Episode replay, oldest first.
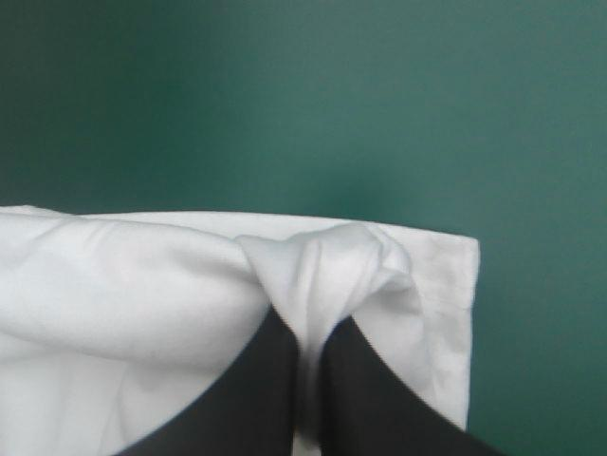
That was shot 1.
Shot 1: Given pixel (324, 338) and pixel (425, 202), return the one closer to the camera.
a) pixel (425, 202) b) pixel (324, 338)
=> b
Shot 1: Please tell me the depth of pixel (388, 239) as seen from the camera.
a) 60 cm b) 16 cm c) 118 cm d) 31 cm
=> b
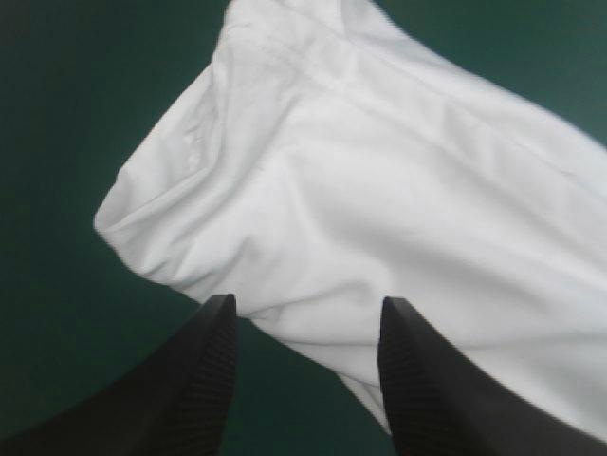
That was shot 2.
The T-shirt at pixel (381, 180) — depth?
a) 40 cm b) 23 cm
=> b
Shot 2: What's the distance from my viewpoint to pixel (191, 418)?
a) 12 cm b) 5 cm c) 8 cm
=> c
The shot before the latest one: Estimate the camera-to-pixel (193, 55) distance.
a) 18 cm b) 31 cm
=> a
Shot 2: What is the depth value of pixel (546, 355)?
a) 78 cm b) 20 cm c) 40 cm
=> b
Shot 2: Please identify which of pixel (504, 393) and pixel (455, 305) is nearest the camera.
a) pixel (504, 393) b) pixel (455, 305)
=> a
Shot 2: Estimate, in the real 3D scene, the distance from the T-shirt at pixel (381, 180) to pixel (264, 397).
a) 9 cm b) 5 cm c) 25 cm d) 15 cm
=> d
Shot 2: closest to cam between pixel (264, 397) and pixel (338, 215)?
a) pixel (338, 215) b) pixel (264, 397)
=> a
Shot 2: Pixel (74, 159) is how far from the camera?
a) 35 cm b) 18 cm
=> a
